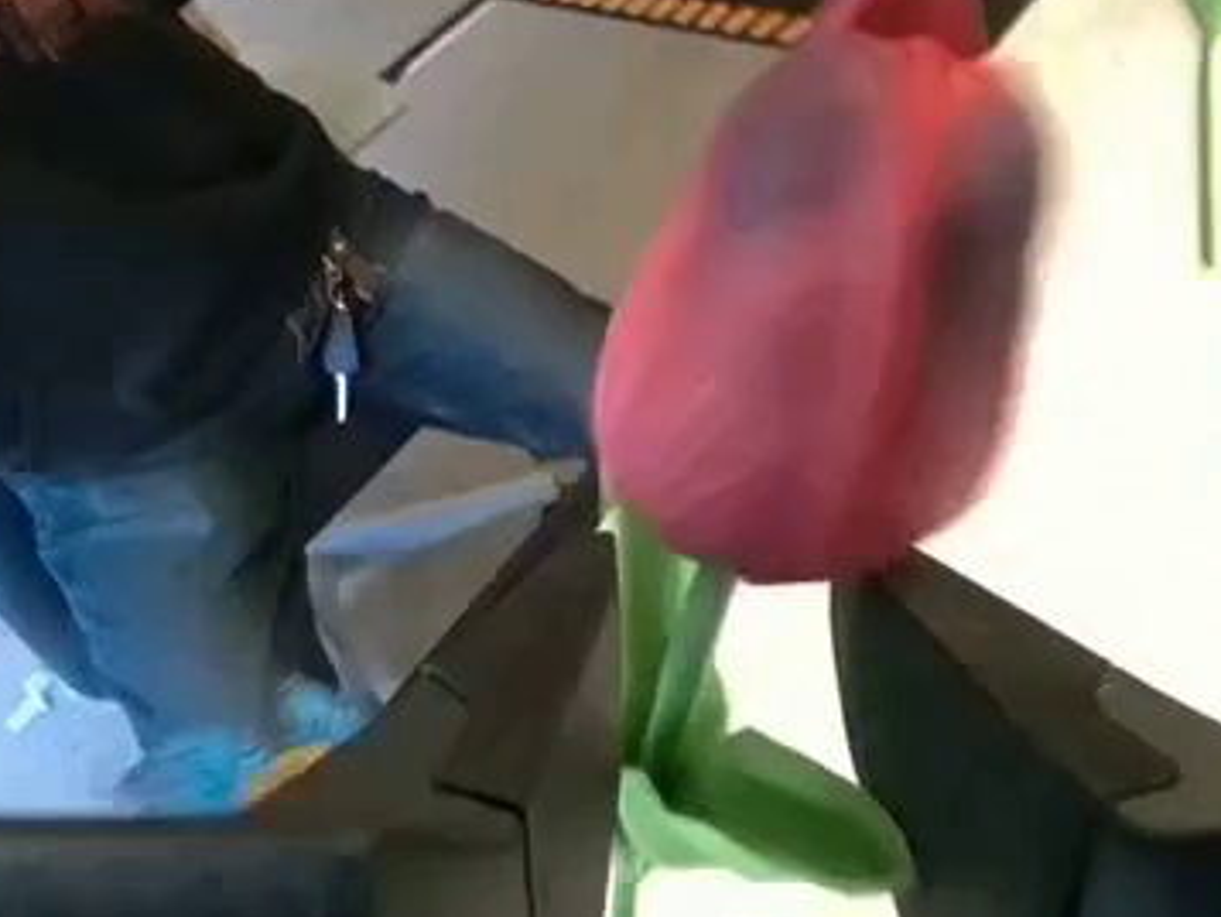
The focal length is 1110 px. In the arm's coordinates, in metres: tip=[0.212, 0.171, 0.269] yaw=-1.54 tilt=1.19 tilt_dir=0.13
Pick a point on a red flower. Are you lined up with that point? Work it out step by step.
Red flower: at (805, 374)
Spot straight below the gripper: (708, 587)
Gap right in the image ~ 0.012 m
Gap up in the image ~ -0.007 m (measured in the arm's xy plane; from this camera angle, the point appears above the landing spot)
Image right, in the arm's axes = (cos(yaw), sin(yaw)) = (cos(-1.54), sin(-1.54)) = (0.031, -1.000)
Image up, in the arm's axes = (-sin(yaw), cos(yaw)) = (1.000, 0.031)
Move = gap right * image right + gap up * image up = 0.012 * (0.031, -1.000) + (-0.007) * (1.000, 0.031) = (-0.007, -0.012) m
New position = tip + move = (0.212, 0.171) + (-0.007, -0.012) = (0.205, 0.159) m
Distance to move = sqrt((-0.007)**2 + (-0.012)**2) = 0.014 m
Lined up (within 0.02 m)? 0.014 < 0.02, so yes
